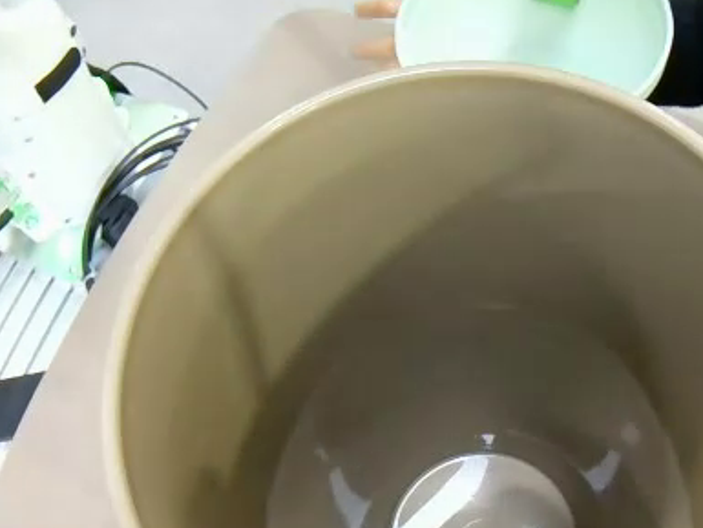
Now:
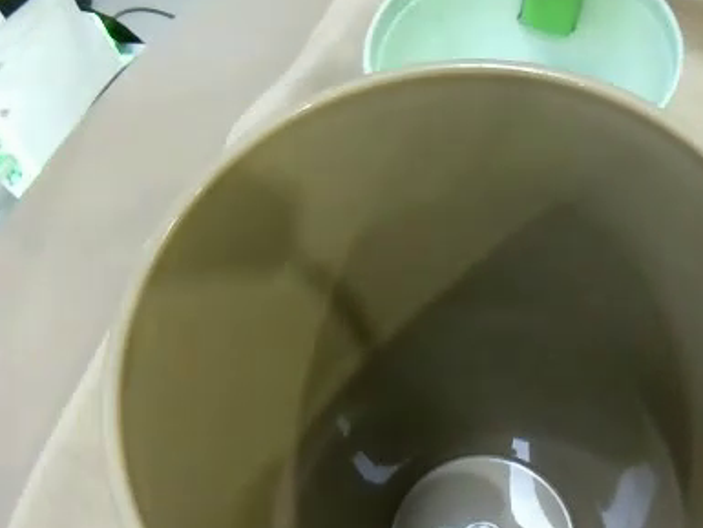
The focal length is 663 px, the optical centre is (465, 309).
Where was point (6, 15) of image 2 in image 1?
[44, 100]
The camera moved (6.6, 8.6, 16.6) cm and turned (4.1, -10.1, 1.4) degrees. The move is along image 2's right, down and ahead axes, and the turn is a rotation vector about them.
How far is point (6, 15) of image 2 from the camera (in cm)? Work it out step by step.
Same point in image 1: (44, 100)
Lens distortion: too large to triangulate
Depth ~ 38.2 cm
